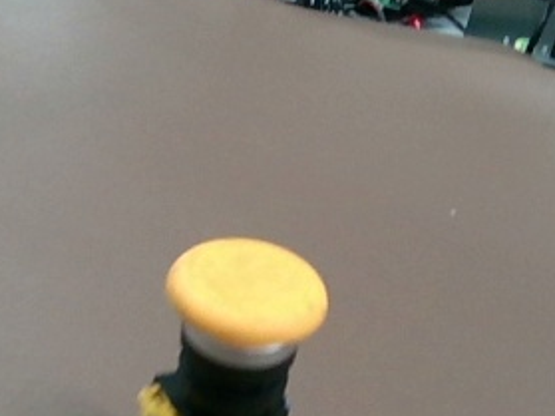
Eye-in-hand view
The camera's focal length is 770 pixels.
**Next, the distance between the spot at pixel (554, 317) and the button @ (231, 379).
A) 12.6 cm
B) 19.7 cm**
B)

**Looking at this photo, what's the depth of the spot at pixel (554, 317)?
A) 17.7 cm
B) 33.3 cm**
B)

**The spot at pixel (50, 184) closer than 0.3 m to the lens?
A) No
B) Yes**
A)

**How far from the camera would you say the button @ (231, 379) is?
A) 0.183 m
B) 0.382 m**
A)

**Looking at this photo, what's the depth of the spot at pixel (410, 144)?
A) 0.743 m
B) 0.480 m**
B)

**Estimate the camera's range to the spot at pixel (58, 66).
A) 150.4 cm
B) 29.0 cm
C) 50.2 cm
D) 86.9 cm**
C)

